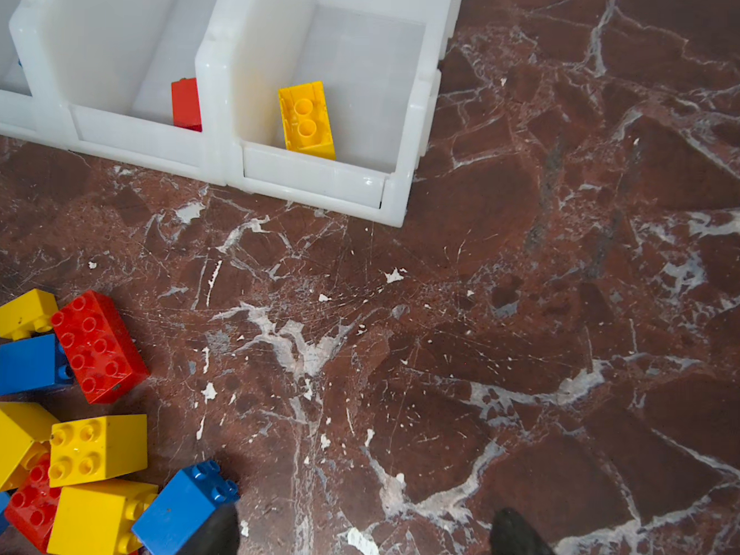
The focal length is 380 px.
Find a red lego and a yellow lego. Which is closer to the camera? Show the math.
Red lego: at (108, 366), depth ~ 23.4 cm
Yellow lego: at (304, 111), depth ~ 26.2 cm
Depths: 23.4 < 26.2
Closer to the camera: red lego
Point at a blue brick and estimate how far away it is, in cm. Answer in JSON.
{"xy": [197, 491], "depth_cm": 20.6}
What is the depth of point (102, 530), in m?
0.204
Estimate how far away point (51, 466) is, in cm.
20.5
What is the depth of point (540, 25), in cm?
29.3
